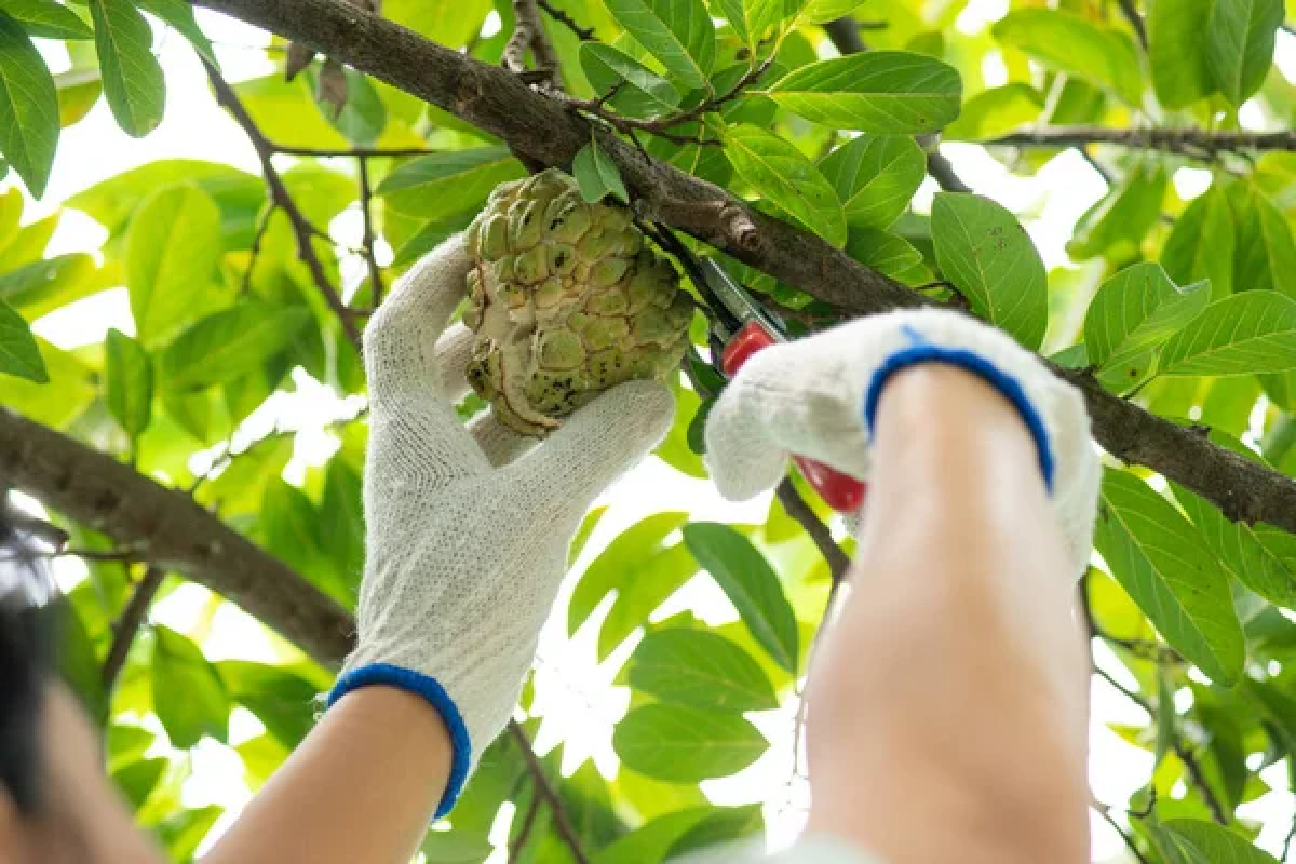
Q1. From where this photo was taken, how far away is the green leaf at (1169,575) in mm?
A1. 953

Q2. How far into the scene is the custard apple fruit, counting from the camera in mm?
A2. 857

Q3. Estimate the camera's range to the pruning shears. Give it in mm.
A3. 811

Q4. Say the depth of the white cotton glove at (467,517). Give it in mm.
A4. 859

Q5. How far into the scene is the spot at (679,44), counting from the camera in mm?
A5. 846

Q6. Looking at this photo, is the spot at (424,562) farther from the camera than the spot at (1225,407)?
A6. No.

